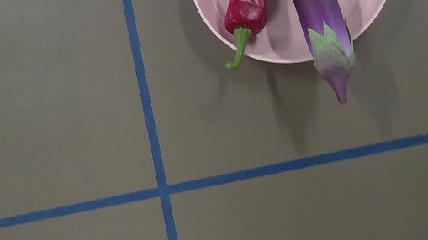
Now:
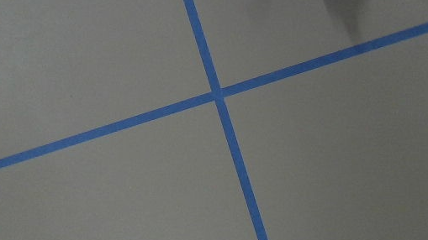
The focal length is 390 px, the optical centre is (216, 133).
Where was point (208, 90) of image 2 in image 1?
[155, 186]
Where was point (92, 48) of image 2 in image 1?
[51, 132]
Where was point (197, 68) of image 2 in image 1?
[146, 163]
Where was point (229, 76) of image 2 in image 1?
[177, 175]
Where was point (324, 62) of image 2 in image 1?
[269, 172]
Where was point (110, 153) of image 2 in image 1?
[55, 237]
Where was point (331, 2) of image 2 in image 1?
[281, 114]
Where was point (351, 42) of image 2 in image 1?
[297, 155]
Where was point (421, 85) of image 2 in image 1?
[363, 206]
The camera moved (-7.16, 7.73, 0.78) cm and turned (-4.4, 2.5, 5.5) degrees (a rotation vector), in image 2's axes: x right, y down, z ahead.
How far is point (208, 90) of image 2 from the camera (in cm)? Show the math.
In image 1: (155, 186)
Lens distortion: small
With the camera's turn undone = (155, 186) rotated by (4.4, -2.5, -5.5) degrees = (142, 162)
Disparity in y = 162 − 90 = 72 px
Pixels from centre = 162 − 133 = 29 px
Depth = (focal length × move down − pixels from centre × move ahead) / disparity = (390 × 7.73 − 29 × 0.78) / 72 = (3014.7 − 22.62) / 72 = 2992.08 / 72 = 41.6 cm
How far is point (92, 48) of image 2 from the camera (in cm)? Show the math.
In image 1: (51, 132)
Lens distortion: small
With the camera's turn undone = (51, 132) rotated by (4.4, -2.5, -5.5) degrees = (30, 119)
Disparity in y = 119 − 48 = 71 px
Pixels from centre = 119 − 133 = -14 px
Depth = (focal length × move down − pixels from centre × move ahead) / disparity = (390 × 7.73 − (-14) × 0.78) / 71 = (3014.7 − (-10.92)) / 71 = 3025.62 / 71 = 42.6 cm
